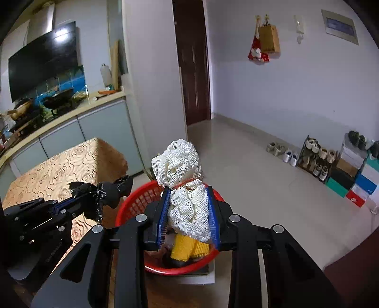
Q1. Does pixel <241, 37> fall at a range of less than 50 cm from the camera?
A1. No.

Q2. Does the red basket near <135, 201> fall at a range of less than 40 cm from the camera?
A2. Yes.

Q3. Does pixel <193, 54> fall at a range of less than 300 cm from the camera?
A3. Yes.

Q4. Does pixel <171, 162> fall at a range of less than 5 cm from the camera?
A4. No.

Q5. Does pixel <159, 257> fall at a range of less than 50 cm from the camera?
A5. Yes.

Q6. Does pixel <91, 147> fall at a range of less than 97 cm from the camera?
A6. Yes.

